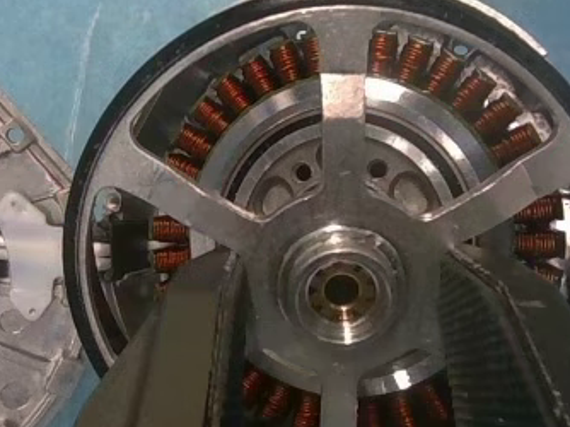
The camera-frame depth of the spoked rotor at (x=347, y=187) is 10.2cm.
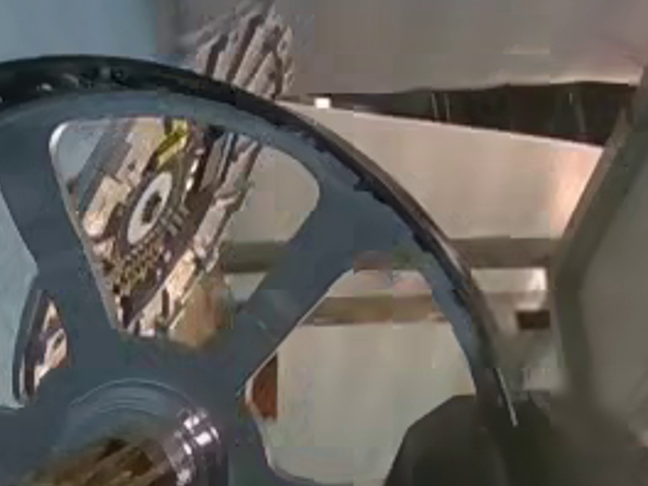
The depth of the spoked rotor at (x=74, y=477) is 9.9cm.
